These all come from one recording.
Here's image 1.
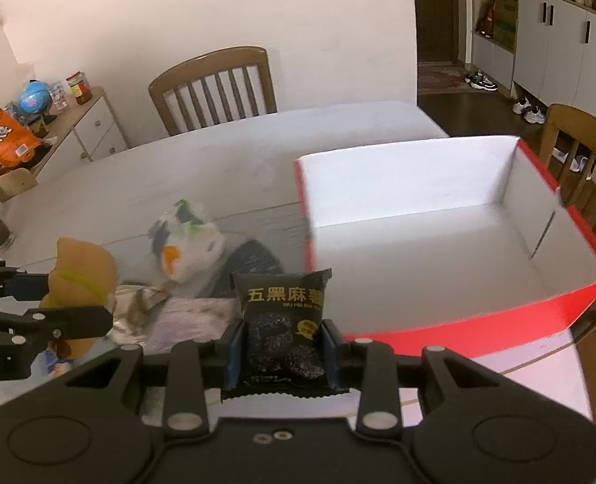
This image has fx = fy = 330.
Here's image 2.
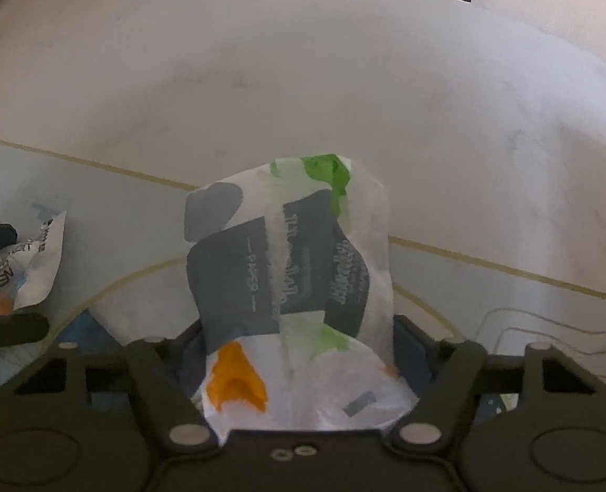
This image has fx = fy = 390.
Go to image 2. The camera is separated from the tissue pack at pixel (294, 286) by 4.5 inches.
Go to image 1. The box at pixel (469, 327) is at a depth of 9.0 inches.
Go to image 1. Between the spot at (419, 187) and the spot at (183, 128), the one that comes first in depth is the spot at (419, 187).
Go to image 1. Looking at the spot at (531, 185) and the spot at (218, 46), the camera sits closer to the spot at (531, 185).
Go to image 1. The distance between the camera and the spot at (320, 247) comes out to 15.6 inches.
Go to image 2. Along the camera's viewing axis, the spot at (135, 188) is 8.1 inches out.
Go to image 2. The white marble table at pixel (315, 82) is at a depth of 9.7 inches.
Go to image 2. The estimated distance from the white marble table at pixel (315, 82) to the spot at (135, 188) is 5.3 inches.
